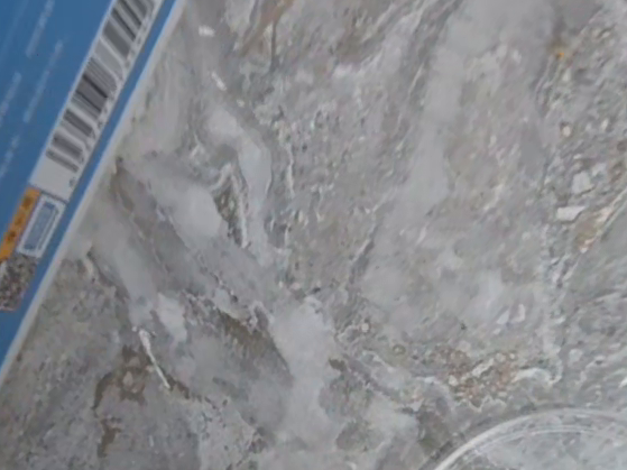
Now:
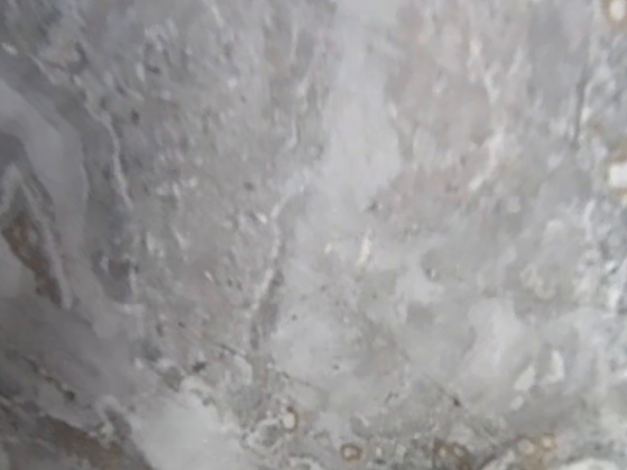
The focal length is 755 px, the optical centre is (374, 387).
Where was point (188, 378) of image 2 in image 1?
[309, 296]
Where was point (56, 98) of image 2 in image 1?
[262, 131]
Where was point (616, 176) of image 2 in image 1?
[560, 214]
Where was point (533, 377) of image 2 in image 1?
[507, 317]
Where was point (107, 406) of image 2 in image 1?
[256, 307]
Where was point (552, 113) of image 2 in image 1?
[530, 177]
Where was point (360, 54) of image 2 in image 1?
[433, 133]
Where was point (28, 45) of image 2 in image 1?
[252, 102]
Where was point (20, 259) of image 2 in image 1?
[221, 215]
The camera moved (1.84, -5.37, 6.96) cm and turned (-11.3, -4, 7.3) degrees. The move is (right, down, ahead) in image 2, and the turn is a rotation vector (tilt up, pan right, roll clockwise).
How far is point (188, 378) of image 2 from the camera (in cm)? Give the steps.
Same point in image 1: (309, 296)
Lens distortion: small
Without the rotation = (309, 296) rotated by (11.3, 4, -7.3) degrees = (339, 146)
Shift in y = 146 - 378 = -232 px
Pixels from centre = 146 - 387 = -241 px
Depth = (focal length × move down - pixels from centre × move ahead) / shift = (755 × (-5.37) - (-241) × 6.96) / (-232) = (-4054.35 - (-1677.36)) / (-232) = -2376.99 / (-232) = 10.2 cm
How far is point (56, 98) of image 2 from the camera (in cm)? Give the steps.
Same point in image 1: (262, 131)
Lens distortion: small, but non-square pixels can throw off triangulation
Estimated depth ≈ 10.2 cm
